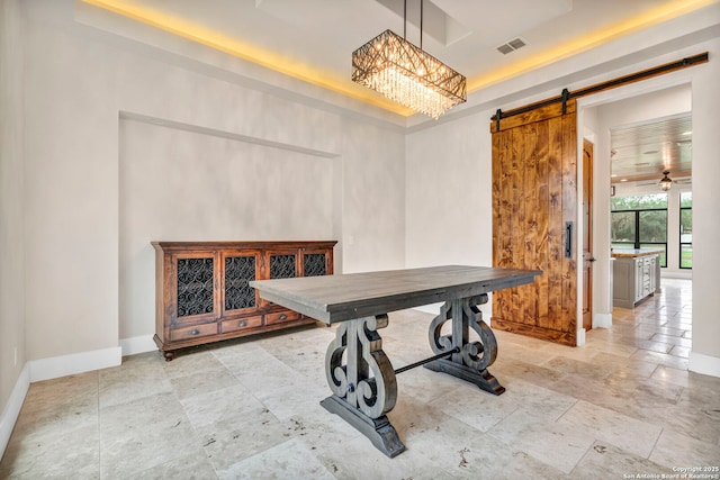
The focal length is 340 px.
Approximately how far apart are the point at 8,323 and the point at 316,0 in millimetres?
3081

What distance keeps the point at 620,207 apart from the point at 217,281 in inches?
515

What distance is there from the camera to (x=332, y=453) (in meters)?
1.84

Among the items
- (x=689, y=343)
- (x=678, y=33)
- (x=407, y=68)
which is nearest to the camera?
(x=407, y=68)

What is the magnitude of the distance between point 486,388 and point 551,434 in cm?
58

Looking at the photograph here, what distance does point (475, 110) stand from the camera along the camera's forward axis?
15.0ft

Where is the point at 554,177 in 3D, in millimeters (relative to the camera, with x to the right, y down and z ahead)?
(2181, -708, 3857)

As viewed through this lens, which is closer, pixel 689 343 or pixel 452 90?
pixel 452 90

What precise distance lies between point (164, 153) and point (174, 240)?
0.90 metres

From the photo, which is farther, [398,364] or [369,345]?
[398,364]

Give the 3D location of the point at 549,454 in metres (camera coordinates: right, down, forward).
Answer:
(1.01, 1.14, 1.82)

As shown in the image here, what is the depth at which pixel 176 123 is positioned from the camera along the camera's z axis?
348cm

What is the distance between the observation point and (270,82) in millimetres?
3795

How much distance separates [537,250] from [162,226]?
4151 millimetres

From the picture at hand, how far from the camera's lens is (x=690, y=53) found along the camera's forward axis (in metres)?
3.02

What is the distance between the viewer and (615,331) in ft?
14.0

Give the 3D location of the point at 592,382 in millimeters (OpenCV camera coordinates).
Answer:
(1851, 1138, 2734)

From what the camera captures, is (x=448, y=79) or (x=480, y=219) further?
(x=480, y=219)

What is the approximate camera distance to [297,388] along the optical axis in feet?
8.65

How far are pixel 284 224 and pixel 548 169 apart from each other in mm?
3245

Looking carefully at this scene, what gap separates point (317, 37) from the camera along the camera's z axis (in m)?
3.30

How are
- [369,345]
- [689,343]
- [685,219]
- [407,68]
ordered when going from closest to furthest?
[369,345] → [407,68] → [689,343] → [685,219]

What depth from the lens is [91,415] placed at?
7.27ft
